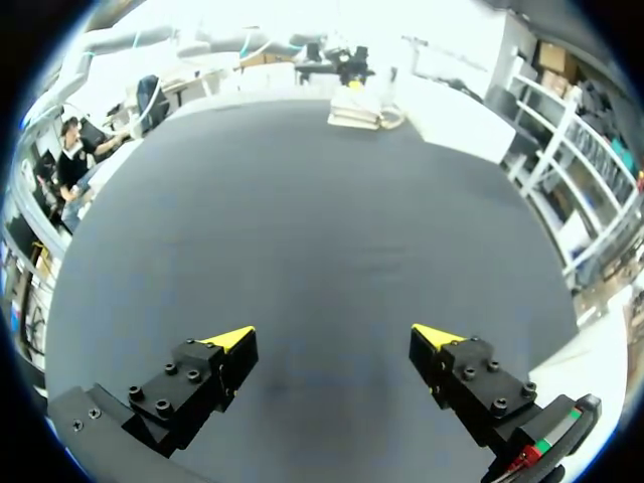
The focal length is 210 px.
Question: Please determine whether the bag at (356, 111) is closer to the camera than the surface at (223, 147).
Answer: no

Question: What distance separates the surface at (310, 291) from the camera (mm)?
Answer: 238 millimeters

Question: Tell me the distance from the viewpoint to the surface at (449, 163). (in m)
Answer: 0.443 meters

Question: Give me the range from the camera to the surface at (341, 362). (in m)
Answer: 0.197 meters

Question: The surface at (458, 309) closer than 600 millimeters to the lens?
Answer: yes

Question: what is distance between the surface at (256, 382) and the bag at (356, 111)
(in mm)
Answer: 601 millimeters

